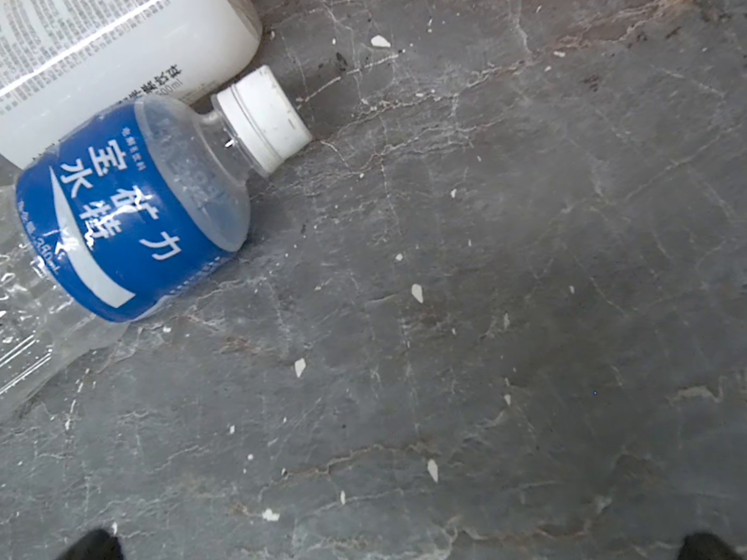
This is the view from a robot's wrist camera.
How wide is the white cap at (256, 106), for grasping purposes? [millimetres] I'd put it at 21 mm.
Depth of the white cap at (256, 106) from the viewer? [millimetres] The white cap at (256, 106) sits about 191 mm away.
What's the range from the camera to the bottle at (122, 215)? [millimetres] Its depth is about 176 mm.
